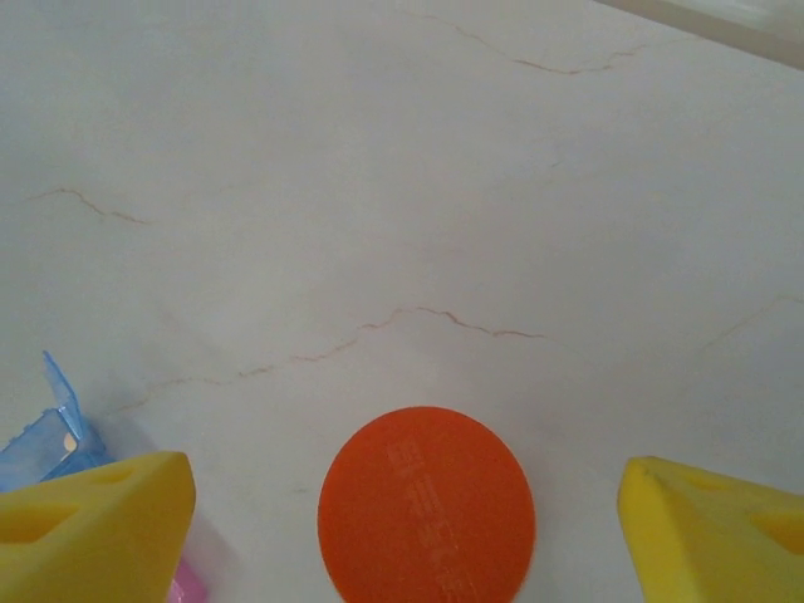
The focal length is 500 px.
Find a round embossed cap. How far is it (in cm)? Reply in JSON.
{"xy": [429, 515], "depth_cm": 11.0}
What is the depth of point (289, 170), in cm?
29.1
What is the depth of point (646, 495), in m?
0.085
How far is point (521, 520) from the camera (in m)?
0.107
